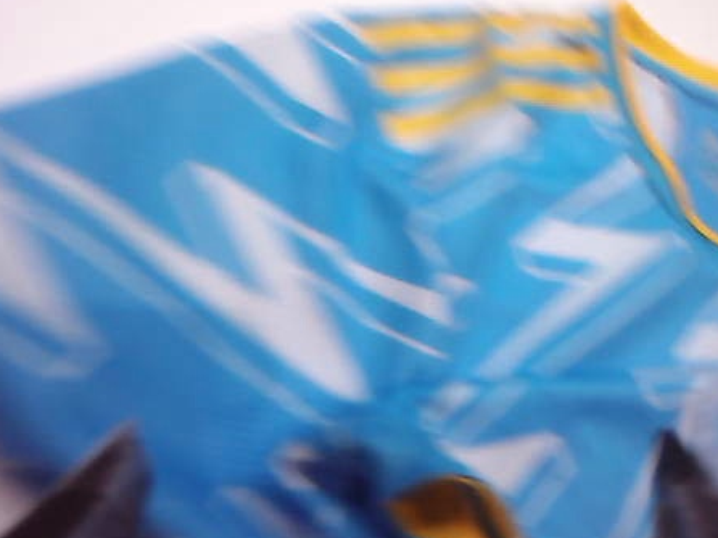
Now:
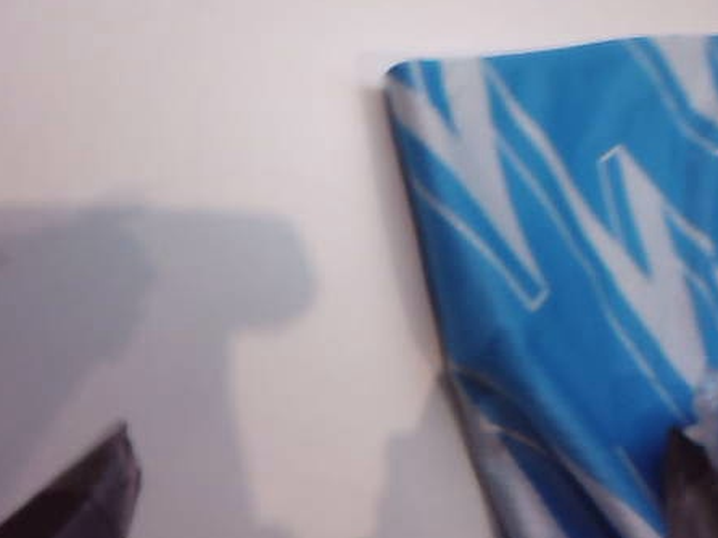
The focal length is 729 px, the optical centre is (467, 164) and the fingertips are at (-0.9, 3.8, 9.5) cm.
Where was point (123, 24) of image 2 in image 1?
out of view
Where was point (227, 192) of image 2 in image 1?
out of view
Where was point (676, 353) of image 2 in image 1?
[313, 365]
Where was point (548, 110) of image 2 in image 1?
[87, 151]
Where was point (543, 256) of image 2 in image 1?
[93, 312]
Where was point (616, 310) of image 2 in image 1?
[227, 341]
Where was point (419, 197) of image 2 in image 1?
out of view
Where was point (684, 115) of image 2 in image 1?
[286, 112]
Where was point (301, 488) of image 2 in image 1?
out of view
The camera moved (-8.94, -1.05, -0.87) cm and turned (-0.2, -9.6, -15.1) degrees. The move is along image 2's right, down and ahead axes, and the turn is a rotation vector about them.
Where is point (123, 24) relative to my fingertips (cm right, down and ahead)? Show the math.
Same point in image 1: out of view, so can't triangulate
Depth ≈ 17.2 cm
Right of the camera = (x − centre x) × depth ÷ focal length = (123 − 467) × 17.2 ÷ 729 = -8.1 cm
Down from the camera = (y − centre y) × depth ÷ focal length = (24 − 164) × 17.2 ÷ 729 = -3.3 cm
Offset = (right, down, depth) − fingertips = (-8.1, -3.3, 17.2) − (-0.9, 3.8, 9.5) = (-7.2, -7.1, 7.7) cm
Is that point where the fingertips would close? no
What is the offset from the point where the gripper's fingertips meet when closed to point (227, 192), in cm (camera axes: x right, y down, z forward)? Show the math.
Same point in image 1: out of view, so can't triangulate
Depth ≈ 17.6 cm
Right of the camera = (x − centre x) × depth ÷ focal length = (227 − 467) × 17.6 ÷ 729 = -5.8 cm
Down from the camera = (y − centre y) × depth ÷ focal length = (192 − 164) × 17.6 ÷ 729 = 0.7 cm
Offset = (right, down, depth) − fingertips = (-5.8, 0.7, 17.6) − (-0.9, 3.8, 9.5) = (-4.9, -3.1, 8.1) cm
Is that point where the fingertips would close? no
